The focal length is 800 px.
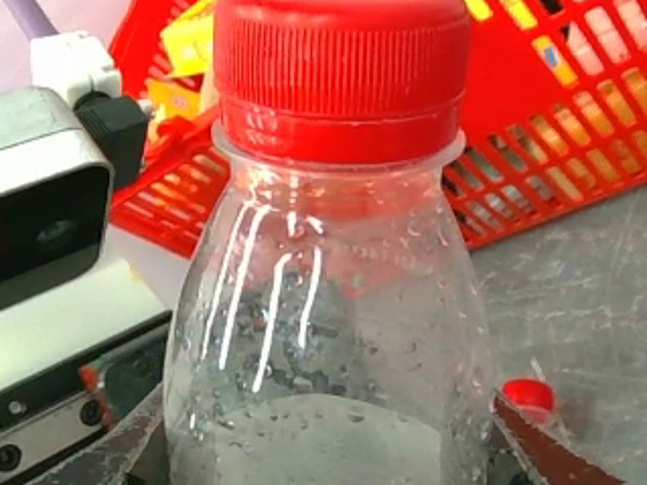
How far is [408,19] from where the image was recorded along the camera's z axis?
0.088 m

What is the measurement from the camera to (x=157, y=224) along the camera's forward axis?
59.1 centimetres

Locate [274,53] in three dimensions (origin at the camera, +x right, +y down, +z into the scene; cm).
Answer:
(-0.5, -2.1, 9.0)

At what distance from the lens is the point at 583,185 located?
0.518m

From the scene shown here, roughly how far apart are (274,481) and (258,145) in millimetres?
41

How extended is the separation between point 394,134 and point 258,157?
0.054 feet

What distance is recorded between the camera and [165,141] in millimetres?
484

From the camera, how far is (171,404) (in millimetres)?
109

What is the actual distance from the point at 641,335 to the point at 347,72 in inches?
16.80

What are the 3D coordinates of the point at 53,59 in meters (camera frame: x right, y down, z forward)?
(-0.056, -0.038, 0.170)

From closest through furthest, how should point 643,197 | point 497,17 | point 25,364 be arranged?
point 25,364, point 497,17, point 643,197

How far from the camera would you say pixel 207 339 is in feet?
0.329

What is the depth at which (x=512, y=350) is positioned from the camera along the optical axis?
52.8 centimetres

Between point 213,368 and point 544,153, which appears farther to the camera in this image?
point 544,153

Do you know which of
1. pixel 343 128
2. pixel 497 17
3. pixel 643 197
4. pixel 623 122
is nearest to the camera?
pixel 343 128

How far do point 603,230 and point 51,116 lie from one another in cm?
44.0

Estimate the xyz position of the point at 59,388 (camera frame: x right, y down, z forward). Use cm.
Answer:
(-6.0, 3.4, 18.1)

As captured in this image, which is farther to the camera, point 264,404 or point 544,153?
point 544,153

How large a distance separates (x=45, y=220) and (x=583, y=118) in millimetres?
370

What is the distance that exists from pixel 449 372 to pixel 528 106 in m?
0.385

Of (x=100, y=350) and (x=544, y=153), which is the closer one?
(x=100, y=350)

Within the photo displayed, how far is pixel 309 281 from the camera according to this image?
0.096m

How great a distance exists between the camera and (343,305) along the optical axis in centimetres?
9.6
